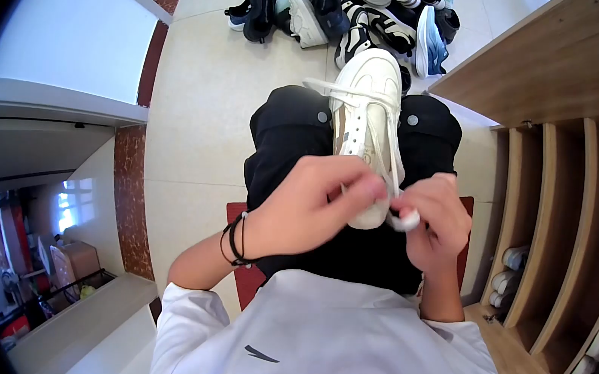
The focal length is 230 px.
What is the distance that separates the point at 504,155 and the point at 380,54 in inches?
35.27

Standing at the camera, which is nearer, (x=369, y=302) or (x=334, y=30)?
(x=369, y=302)

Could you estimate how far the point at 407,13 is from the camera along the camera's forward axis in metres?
0.64

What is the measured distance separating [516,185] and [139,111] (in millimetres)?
1584

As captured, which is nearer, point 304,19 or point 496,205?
point 304,19

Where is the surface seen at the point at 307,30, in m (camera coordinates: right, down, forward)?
(0.015, -0.537, 0.668)

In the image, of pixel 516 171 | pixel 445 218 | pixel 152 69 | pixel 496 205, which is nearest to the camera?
pixel 445 218

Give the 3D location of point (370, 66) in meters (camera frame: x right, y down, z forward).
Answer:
(0.086, -0.152, 0.254)

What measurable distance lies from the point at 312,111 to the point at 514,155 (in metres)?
0.81

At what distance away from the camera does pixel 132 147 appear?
0.92 meters

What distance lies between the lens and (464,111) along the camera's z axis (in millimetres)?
732

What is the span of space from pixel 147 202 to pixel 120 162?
0.978ft

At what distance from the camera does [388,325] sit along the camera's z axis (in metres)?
0.25

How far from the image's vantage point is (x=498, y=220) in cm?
72.6

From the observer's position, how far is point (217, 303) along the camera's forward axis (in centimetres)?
31.2

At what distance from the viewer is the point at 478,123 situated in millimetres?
716

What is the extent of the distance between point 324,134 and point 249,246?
173 millimetres

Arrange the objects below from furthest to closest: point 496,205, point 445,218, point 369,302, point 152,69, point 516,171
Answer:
point 152,69
point 496,205
point 516,171
point 369,302
point 445,218

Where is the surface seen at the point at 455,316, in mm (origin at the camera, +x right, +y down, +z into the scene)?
(253, 217, 277)

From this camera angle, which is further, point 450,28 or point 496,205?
point 496,205

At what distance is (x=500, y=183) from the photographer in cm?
71.5

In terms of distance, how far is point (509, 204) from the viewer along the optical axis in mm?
588

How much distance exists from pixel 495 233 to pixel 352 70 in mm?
979
